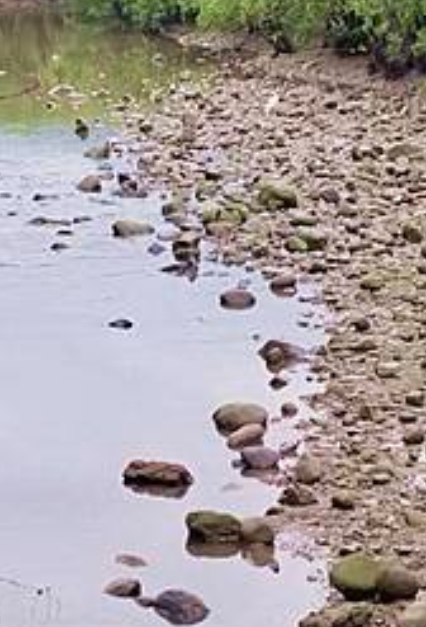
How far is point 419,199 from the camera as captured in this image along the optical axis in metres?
21.3

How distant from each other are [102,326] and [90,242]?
3985 mm

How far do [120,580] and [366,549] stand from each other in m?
1.64

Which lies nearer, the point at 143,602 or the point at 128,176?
the point at 143,602

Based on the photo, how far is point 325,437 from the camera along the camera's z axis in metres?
13.1

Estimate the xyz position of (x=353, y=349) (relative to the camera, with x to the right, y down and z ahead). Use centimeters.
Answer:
(134, 33, 1526)

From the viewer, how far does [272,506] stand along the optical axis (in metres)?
11.8

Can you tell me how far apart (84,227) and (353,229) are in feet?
13.2

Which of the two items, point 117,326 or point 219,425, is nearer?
point 219,425

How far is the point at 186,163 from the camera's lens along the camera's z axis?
85.3 ft

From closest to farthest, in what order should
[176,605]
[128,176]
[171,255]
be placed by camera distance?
[176,605] → [171,255] → [128,176]

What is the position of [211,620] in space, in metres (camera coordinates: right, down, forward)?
(-0.01, 1.90, 10.11)

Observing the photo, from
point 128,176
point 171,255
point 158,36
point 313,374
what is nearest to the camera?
point 313,374

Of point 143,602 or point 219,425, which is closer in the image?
point 143,602

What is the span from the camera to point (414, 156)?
24.4m

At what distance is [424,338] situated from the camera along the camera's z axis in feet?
49.8

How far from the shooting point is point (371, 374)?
14492 mm

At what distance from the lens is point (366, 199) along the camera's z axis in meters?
21.6

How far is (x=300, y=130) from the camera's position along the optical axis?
27993mm

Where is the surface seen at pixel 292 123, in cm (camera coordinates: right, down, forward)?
(146, -347, 2898)

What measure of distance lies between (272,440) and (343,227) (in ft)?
24.1

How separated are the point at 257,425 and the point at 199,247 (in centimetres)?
699

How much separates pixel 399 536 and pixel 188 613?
162cm
